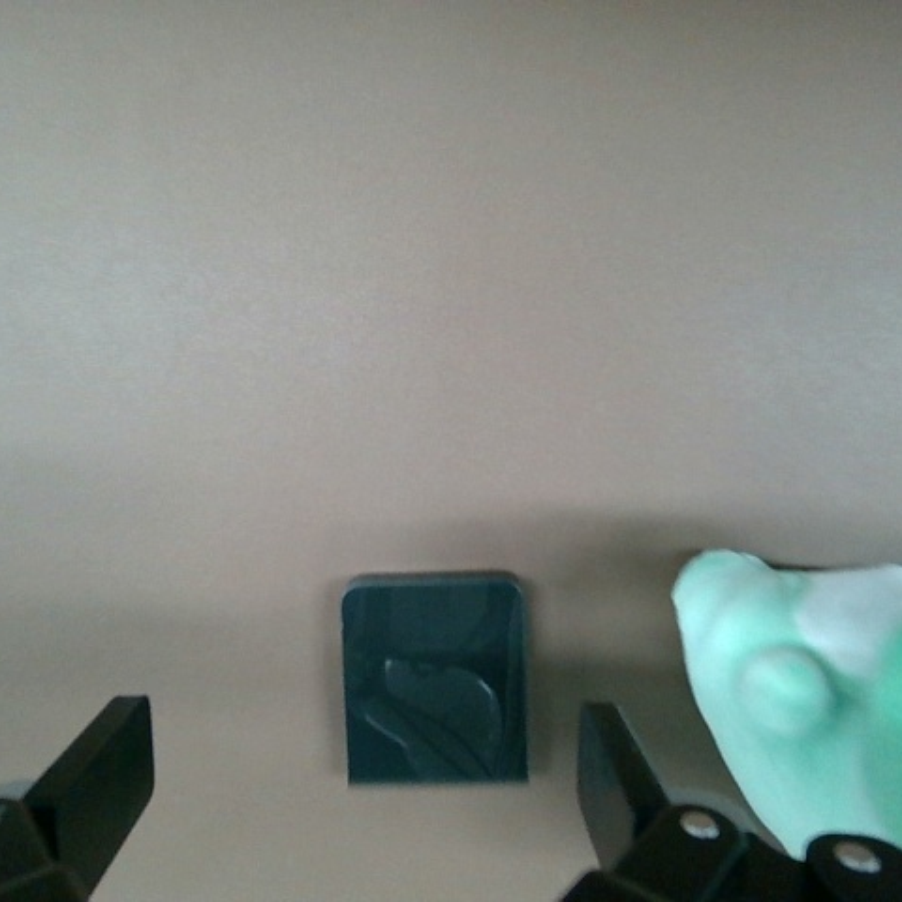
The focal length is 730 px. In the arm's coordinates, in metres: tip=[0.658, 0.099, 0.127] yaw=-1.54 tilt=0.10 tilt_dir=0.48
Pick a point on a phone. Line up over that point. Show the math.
Phone: at (435, 677)
Spot straight below the gripper: (403, 594)
Error right in the picture ≈ 0.012 m
Error up in the picture ≈ -0.033 m
Picture right, in the arm's axes = (cos(yaw), sin(yaw)) = (cos(-1.54), sin(-1.54)) = (0.031, -1.000)
Picture up, in the arm's axes = (-sin(yaw), cos(yaw)) = (1.000, 0.031)
Move = error right × picture right + error up × picture up = 0.012 × (0.031, -1.000) + (-0.033) × (1.000, 0.031) = (-0.033, -0.013) m
New position = tip + move = (0.658, 0.099) + (-0.033, -0.013) = (0.625, 0.086) m
Distance to move = √((-0.033)² + (-0.013)²) = 0.035 m
Lined up already (within 0.02 m)? 0.035 ≥ 0.02, so no
